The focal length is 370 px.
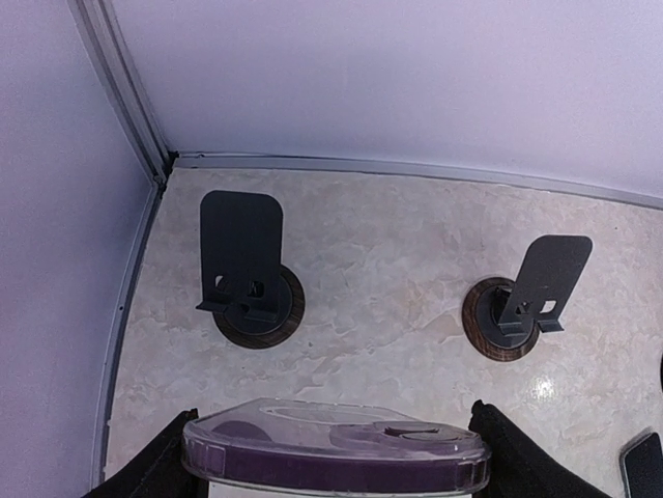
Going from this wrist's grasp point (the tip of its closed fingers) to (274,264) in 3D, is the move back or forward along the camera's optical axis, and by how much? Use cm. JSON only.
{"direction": "forward", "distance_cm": 18.7}

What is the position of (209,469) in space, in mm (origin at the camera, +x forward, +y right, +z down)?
(67, -27, 48)

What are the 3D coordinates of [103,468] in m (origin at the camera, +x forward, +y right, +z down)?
(0.276, -0.235, 0.224)

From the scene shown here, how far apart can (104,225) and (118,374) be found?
16.9 centimetres

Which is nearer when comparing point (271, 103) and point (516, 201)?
point (271, 103)

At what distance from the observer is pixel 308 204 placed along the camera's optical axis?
1.377 feet

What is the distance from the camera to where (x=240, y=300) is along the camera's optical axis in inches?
11.58

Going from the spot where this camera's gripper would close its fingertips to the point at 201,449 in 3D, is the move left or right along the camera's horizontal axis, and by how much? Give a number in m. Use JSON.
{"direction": "left", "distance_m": 0.030}

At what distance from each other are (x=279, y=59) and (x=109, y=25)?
0.189m

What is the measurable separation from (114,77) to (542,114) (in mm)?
502

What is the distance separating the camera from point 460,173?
1.516 ft

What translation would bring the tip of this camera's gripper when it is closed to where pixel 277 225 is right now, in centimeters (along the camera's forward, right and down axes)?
(17.6, -4.3, -6.8)

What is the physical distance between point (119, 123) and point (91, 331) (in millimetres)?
246

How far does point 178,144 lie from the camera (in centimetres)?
46.4

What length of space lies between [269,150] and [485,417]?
0.442 metres

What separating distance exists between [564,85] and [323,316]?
0.377 meters

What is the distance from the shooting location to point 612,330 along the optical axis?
0.352m

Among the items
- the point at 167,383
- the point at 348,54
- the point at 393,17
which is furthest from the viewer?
the point at 348,54

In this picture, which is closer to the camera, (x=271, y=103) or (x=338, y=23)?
(x=338, y=23)

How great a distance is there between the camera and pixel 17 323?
0.222 metres

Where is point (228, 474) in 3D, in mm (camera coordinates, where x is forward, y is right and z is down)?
(66, -22, 48)

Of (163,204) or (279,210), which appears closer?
(279,210)

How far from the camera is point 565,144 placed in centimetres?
41.7

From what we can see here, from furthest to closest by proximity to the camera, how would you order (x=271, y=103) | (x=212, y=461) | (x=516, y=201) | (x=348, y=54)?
(x=516, y=201) > (x=271, y=103) > (x=348, y=54) > (x=212, y=461)

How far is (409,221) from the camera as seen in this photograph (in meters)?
0.414

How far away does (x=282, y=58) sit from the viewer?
344 millimetres

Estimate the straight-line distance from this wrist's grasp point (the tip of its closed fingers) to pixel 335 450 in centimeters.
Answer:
2.4
